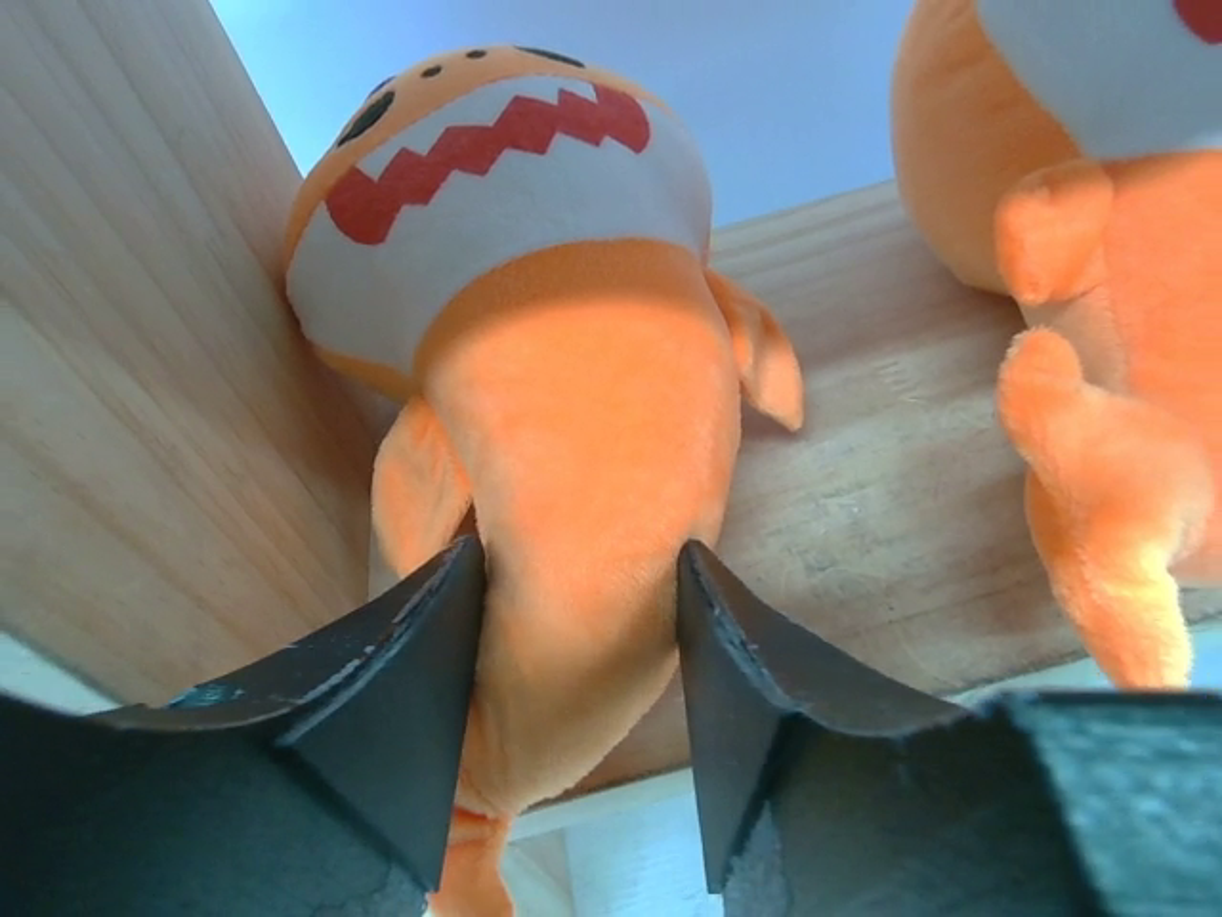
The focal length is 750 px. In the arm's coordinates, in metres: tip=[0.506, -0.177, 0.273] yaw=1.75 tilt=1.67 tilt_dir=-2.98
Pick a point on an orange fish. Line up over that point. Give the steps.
Orange fish: pixel (499, 230)
Going straight down, the gripper lands at: (581, 553)
Gap right in the image ≈ -0.013 m
Gap up in the image ≈ 0.059 m
Image right, in the arm's axes = (cos(yaw), sin(yaw)) = (cos(1.75), sin(1.75)) = (-0.178, 0.984)
Image up, in the arm's axes = (-sin(yaw), cos(yaw)) = (-0.984, -0.178)
Move = gap right · image right + gap up · image up = -0.013 · (-0.178, 0.984) + 0.059 · (-0.984, -0.178) = (-0.056, -0.023) m
Goal = tip + move = (0.506, -0.177) + (-0.056, -0.023) = (0.450, -0.200) m
Length of the move = √((-0.056)² + (-0.023)²) = 0.061 m
Lined up to begin with (within 0.02 m)? 0.061 ≥ 0.02, so no
